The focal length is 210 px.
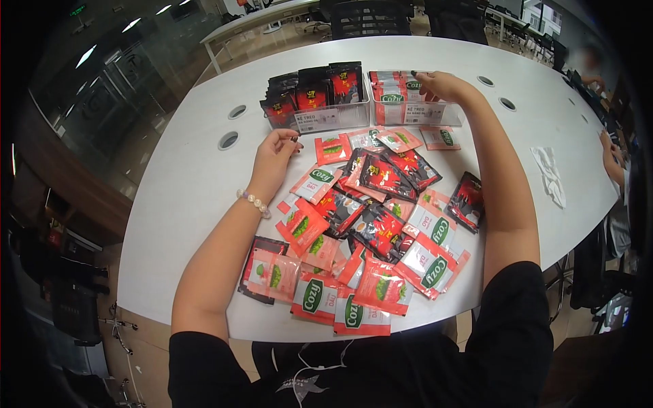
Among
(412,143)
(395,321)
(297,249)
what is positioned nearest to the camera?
(395,321)

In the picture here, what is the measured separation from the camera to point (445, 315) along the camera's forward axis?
0.224 m

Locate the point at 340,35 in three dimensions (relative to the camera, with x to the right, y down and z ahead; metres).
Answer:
(0.078, -0.834, 0.780)

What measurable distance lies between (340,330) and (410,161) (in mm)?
287

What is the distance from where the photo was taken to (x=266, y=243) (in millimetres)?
314

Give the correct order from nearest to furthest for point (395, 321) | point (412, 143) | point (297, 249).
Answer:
point (395, 321)
point (297, 249)
point (412, 143)

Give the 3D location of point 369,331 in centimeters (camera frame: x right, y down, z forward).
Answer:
(5.9, 17.0, 23.6)

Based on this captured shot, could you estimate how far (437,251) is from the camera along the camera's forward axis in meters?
0.249

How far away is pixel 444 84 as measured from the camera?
9.60 inches

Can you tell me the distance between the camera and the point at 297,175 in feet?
1.225

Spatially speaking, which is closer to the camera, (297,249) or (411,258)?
(411,258)

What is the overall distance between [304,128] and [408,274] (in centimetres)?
32.8

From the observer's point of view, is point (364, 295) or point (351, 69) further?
point (351, 69)

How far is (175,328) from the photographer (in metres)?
0.197

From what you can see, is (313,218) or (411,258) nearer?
(411,258)

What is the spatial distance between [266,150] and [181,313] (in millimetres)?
282

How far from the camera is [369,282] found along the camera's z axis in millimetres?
253

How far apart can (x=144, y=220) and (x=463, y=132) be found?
2.929ft

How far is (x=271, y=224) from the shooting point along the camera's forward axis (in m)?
0.336

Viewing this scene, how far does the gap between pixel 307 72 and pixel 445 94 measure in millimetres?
271

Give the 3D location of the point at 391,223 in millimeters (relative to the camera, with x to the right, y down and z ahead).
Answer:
(95, 29, 289)

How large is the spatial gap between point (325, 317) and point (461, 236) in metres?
0.230

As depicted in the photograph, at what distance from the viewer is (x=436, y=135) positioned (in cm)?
35.6
